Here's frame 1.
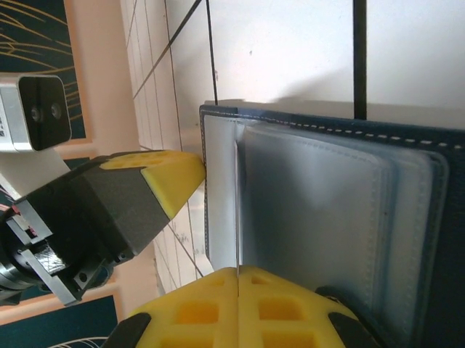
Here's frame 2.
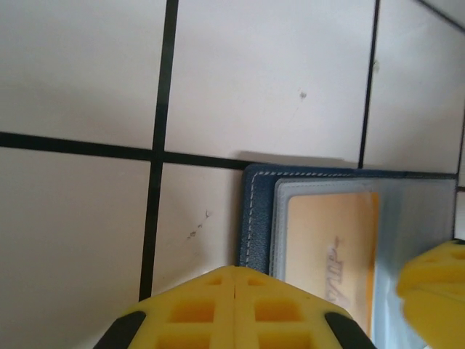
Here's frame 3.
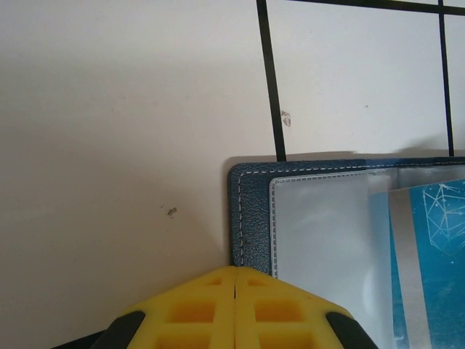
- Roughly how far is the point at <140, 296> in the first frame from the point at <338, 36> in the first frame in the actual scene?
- 80.0 cm.
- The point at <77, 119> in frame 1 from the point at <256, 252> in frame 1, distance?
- 62.7 cm.
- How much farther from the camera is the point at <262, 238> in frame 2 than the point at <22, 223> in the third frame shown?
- 3.6 cm.
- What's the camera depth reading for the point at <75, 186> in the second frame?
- 8.1 cm.
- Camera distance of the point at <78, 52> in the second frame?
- 7.9 cm.
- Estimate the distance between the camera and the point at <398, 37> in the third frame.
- 12.5 cm.
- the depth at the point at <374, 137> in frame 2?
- 14.4 cm.
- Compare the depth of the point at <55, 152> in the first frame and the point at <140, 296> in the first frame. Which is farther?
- The point at <140, 296> in the first frame.
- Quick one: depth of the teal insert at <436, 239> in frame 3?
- 10.9 cm.
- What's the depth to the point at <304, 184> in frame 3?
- 10.2 cm.
